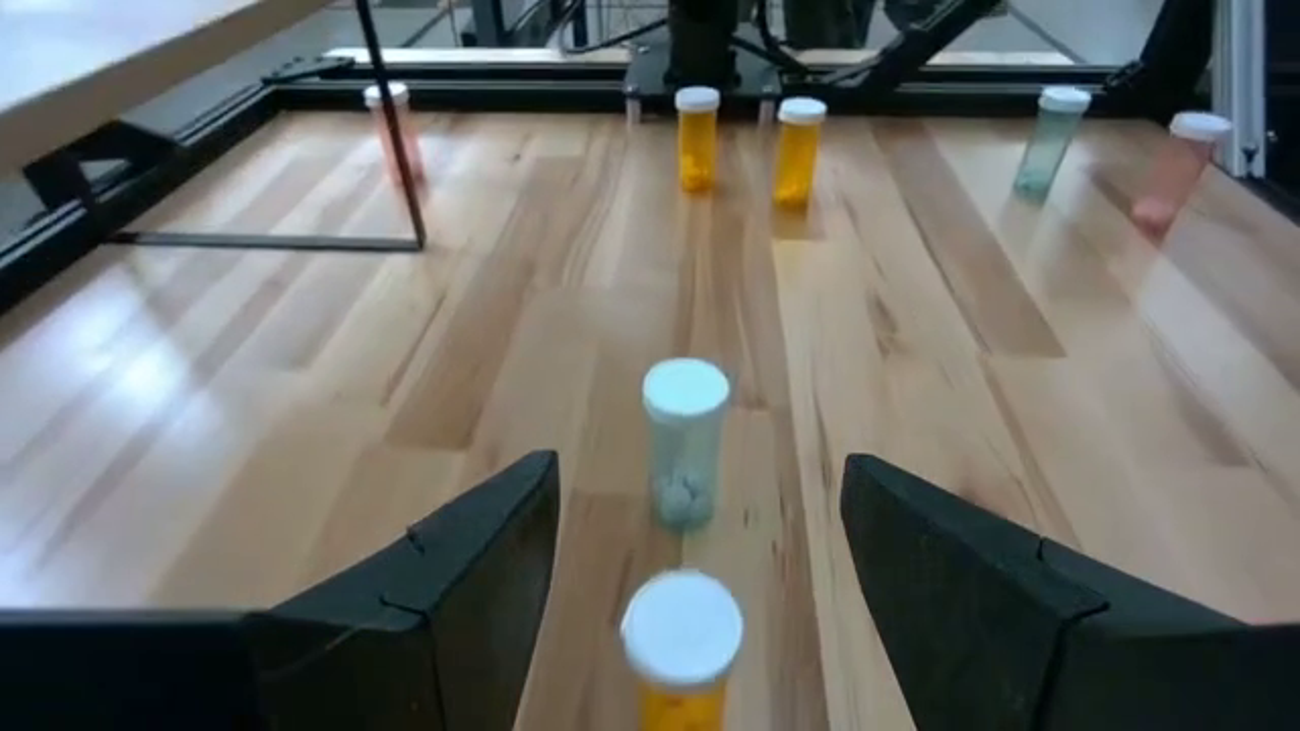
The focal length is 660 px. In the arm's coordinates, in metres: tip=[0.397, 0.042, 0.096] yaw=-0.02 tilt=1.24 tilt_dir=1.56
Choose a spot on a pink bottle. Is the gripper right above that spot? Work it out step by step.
Pink bottle: at (1199, 128)
Going straight down, the gripper lands at: (708, 629)
Error right in the image ≈ 0.289 m
Error up in the image ≈ 0.289 m
Image right, in the arm's axes = (cos(yaw), sin(yaw)) = (cos(-0.02), sin(-0.02)) = (1.000, -0.020)
Image up, in the arm's axes = (-sin(yaw), cos(yaw)) = (0.020, 1.000)
Move = error right × image right + error up × image up = 0.289 × (1.000, -0.020) + 0.289 × (0.020, 1.000) = (0.295, 0.283) m
Goal = tip + move = (0.397, 0.042) + (0.295, 0.283) = (0.692, 0.325) m
Distance to move = √(0.295² + 0.283²) = 0.409 m
Lined up (within 0.02 m)? 0.409 ≥ 0.02, so no
